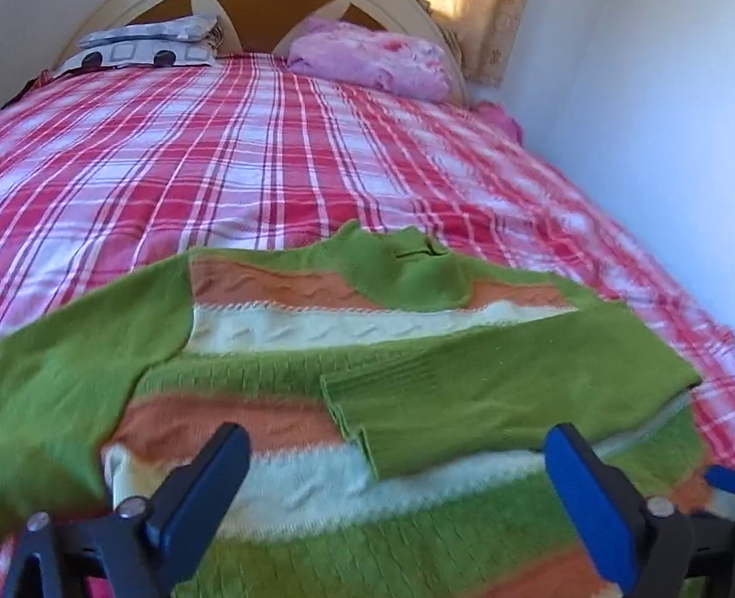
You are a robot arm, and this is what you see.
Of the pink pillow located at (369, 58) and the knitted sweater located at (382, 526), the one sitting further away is the pink pillow.
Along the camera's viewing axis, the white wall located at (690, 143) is 108 cm out.
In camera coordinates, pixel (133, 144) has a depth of 44 cm.
